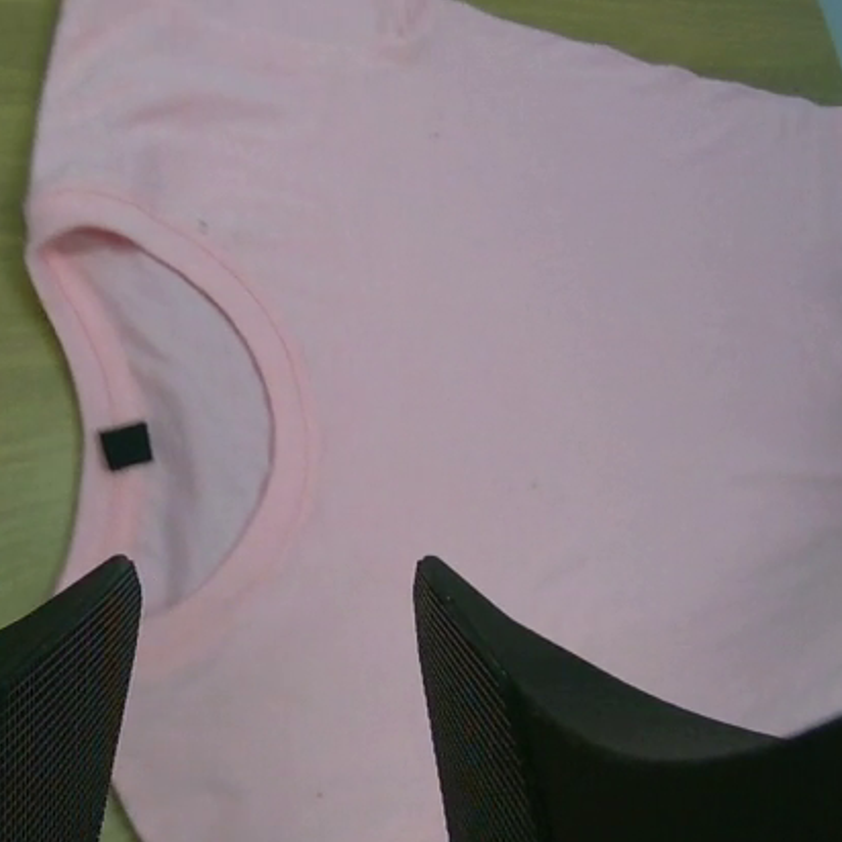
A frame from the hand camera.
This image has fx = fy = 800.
**Question:** Distance of the t-shirt at 430,276 from the gripper fingertips?
**Answer:** roughly 27.0cm

